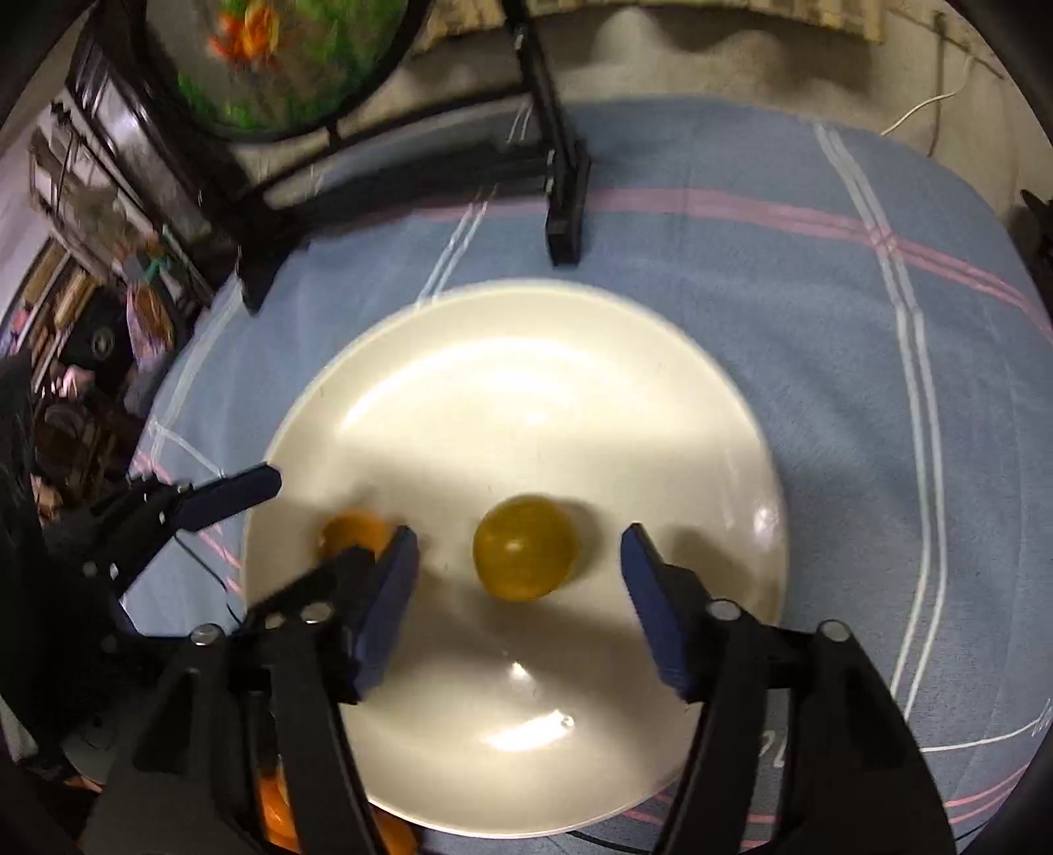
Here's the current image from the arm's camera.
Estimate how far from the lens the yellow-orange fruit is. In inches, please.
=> 5 in
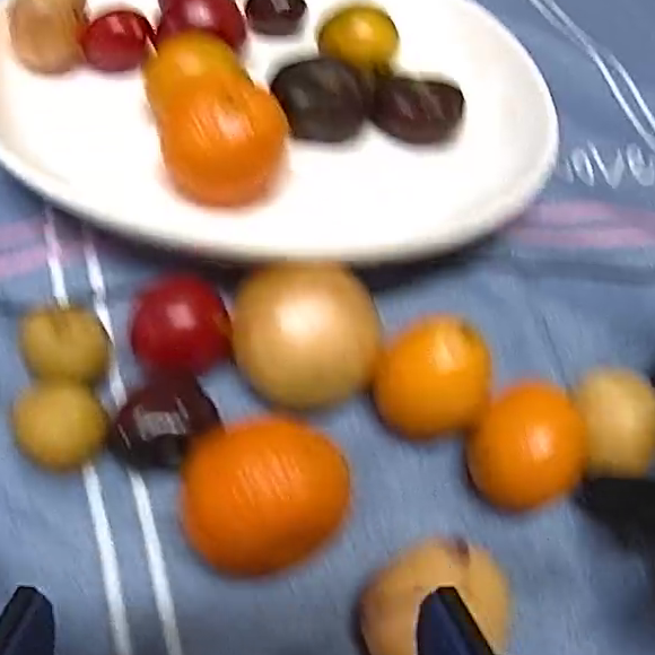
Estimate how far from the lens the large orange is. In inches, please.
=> 7 in
